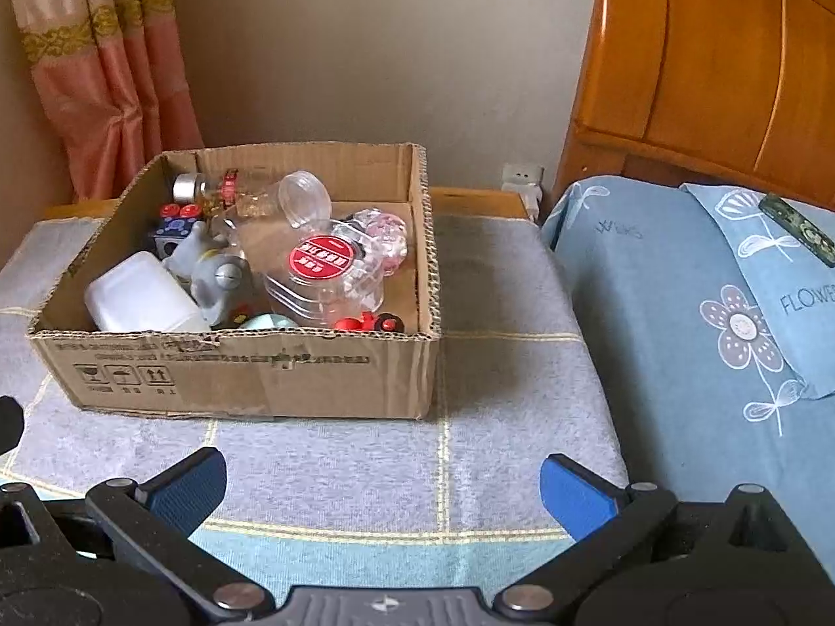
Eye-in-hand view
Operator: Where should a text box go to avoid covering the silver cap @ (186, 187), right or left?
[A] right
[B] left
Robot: [A]
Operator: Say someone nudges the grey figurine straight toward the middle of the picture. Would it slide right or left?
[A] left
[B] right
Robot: [B]
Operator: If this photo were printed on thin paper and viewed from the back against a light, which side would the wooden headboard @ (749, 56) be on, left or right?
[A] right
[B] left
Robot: [B]
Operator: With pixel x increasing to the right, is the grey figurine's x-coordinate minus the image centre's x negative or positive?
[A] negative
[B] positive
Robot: [A]
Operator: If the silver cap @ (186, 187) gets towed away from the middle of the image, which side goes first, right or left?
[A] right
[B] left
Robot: [B]
